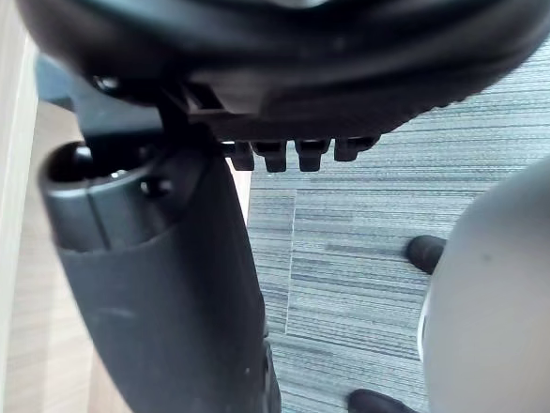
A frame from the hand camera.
**What's the distance from my viewpoint to the carpet at (395, 213), in millimetres?**
About 553 mm.

**what depth is the surface at (302, 364) at
Give it in millimetres.**
It's roughly 583 mm from the lens.

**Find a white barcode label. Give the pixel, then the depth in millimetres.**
No white barcode label in view, so I can't say.

